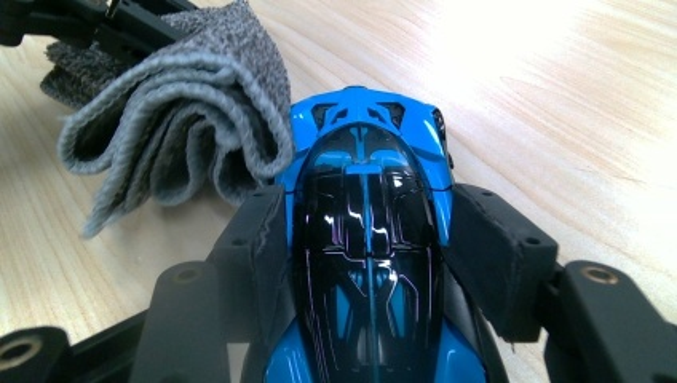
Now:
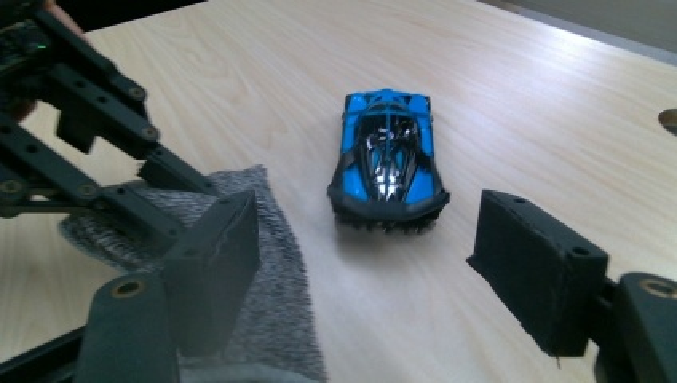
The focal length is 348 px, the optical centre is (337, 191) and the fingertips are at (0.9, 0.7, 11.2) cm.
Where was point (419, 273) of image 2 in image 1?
out of view
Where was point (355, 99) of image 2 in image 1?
[299, 119]
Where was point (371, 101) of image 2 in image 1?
[327, 120]
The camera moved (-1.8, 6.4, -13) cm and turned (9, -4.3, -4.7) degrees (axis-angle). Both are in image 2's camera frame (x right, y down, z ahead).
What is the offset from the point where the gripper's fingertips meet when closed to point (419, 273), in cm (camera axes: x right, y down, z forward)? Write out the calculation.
Same point in image 1: out of view, so can't triangulate
Depth by eye ≈ 19.4 cm
Right of the camera = (x - centre x) · depth / focal length = (419 - 337) · 19.4 / 348 = 4.6 cm
Down from the camera = (y - centre y) · depth / focal length = (273 - 191) · 19.4 / 348 = 4.6 cm
Offset = (right, down, depth) - fingertips = (4.6, 4.6, 19.4) - (0.9, 0.7, 11.2) = (3.7, 3.9, 8.2) cm
Is that point where the fingertips would close? no
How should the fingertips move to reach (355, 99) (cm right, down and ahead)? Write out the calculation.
Same point in image 1: (299, 119)
Lens distortion: small
Without the rotation = (299, 119) rotated by (-9, 4.3, 4.7) degrees = (329, 173)
Parallax in y = 173 - 99 = 74 px
Pixels from centre = 173 - 191 = -18 px
Depth = (focal length · move down - pixels from centre · move ahead) / parallax = (348 · 6.4 - (-18) · (-13)) / 74 = (2227.2 - 234) / 74 = 1993.2 / 74 = 26.9 cm
Right of the camera = (x - centre x) · depth / focal length = (355 - 337) · 26.9 / 348 = 1.4 cm
Down from the camera = (y - centre y) · depth / focal length = (99 - 191) · 26.9 / 348 = -7.1 cm
Offset = (right, down, depth) - fingertips = (1.4, -7.1, 26.9) - (0.9, 0.7, 11.2) = (0.5, -7.8, 15.7) cm
Is that point where the fingertips would close? no
